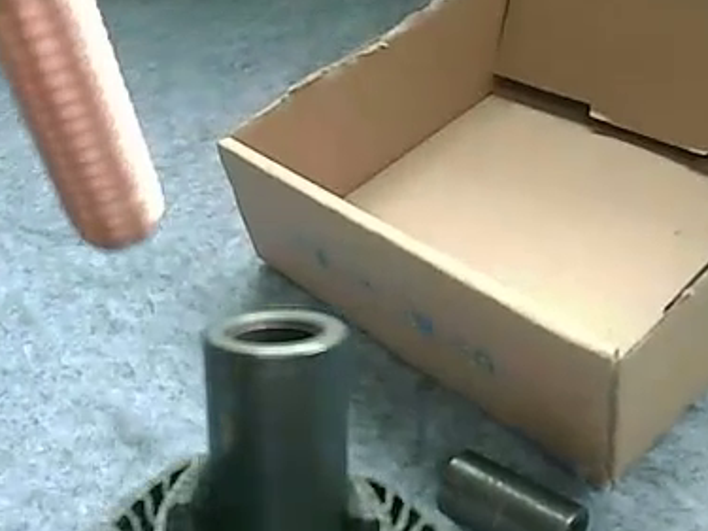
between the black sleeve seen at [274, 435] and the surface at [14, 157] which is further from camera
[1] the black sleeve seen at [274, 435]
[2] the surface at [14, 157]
[2]
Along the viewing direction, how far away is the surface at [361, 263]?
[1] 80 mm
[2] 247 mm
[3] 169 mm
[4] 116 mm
[2]
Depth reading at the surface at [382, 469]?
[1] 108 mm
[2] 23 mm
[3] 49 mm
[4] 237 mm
[4]
